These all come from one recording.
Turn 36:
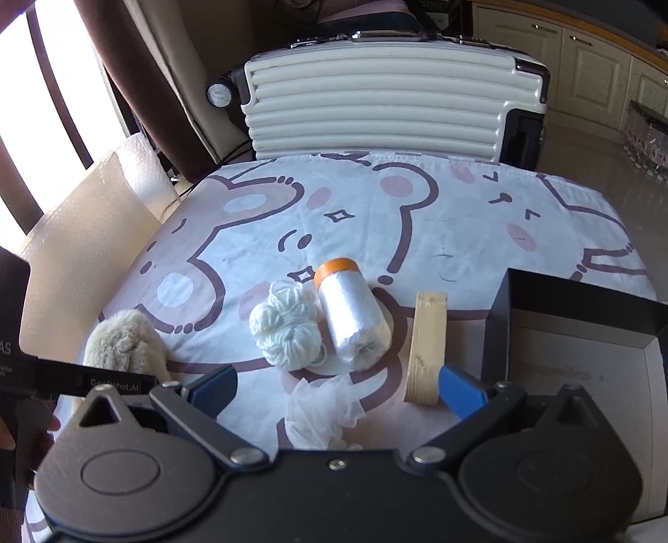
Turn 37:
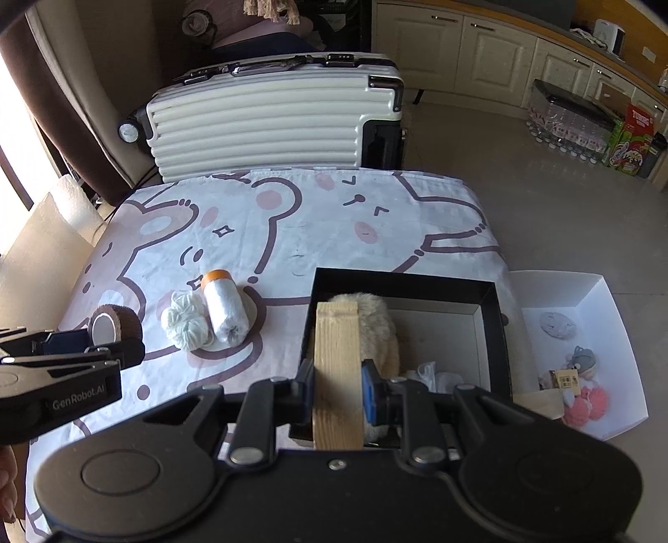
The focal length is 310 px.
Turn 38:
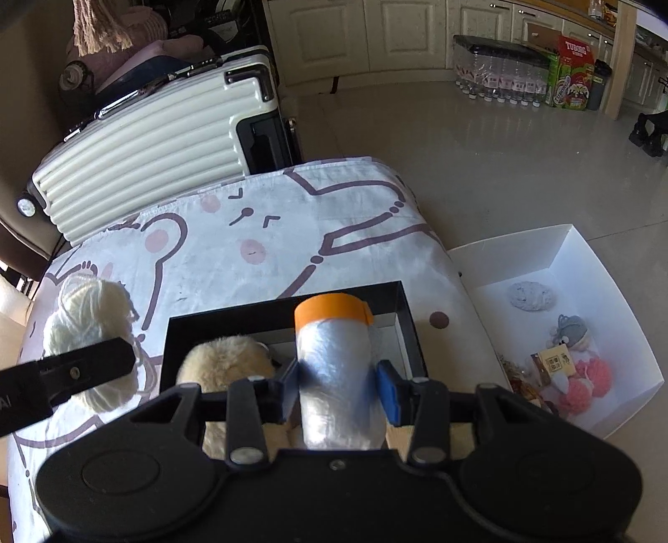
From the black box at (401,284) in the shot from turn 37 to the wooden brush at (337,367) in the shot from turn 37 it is 221 millimetres.
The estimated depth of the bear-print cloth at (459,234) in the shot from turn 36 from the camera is 309 millimetres.
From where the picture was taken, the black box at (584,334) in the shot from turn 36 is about 196 millimetres away.
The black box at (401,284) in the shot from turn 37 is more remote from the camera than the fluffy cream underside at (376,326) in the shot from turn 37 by 48 millimetres.
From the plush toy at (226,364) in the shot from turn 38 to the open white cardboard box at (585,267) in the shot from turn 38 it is 515 millimetres.
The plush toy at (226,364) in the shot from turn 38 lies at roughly 197 millimetres from the camera.
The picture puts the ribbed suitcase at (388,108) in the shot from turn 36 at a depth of 411 millimetres.
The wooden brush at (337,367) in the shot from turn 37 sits 117 millimetres from the camera.
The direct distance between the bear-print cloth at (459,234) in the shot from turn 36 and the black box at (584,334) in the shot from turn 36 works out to 170 millimetres.
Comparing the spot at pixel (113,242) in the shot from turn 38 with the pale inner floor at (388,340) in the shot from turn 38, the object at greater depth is the spot at pixel (113,242) in the shot from turn 38.
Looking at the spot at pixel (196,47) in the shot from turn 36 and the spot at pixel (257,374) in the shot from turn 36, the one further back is the spot at pixel (196,47) in the shot from turn 36.
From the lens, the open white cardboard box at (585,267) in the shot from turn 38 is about 373 millimetres away.
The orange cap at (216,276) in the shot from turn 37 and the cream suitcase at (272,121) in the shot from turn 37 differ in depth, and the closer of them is the orange cap.
